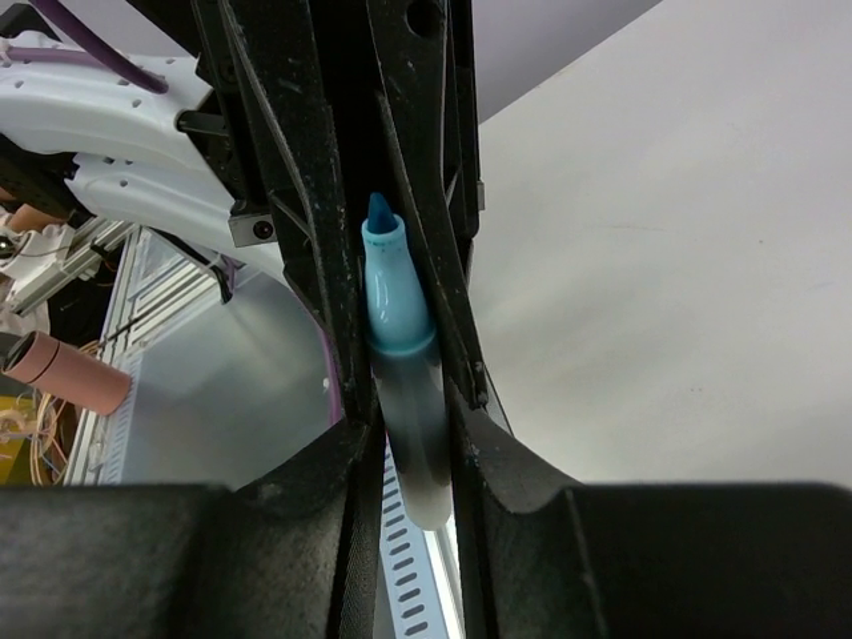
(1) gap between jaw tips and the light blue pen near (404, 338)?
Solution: 5.6 cm.
